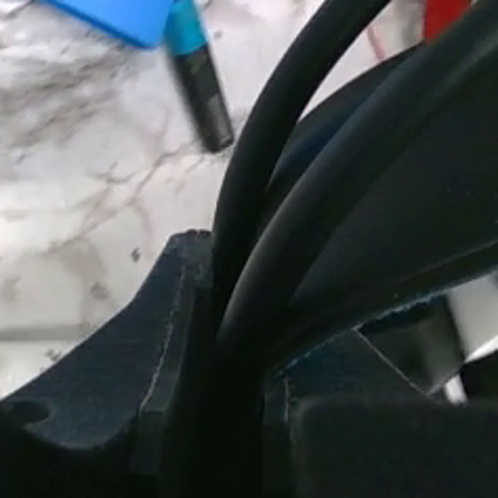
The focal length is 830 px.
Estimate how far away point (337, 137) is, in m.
0.087
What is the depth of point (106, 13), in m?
0.478
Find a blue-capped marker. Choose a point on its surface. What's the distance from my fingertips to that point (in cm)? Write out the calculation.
Where the fingertips would meet: pixel (244, 253), depth: about 14.9 cm
Blue-capped marker: pixel (183, 34), depth: about 52.0 cm
Ahead = object depth - fingertip depth = 52.0 - 14.9 = 37.1 cm
Right of the fingertips: about -5.5 cm
Down from the fingertips: about -9.1 cm
Total distance = sqrt(ahead^2 + right^2 + down^2) = sqrt(37.1^2 + (-5.5)^2 + (-9.1)^2) = 38.6 cm
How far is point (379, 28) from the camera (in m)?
0.679
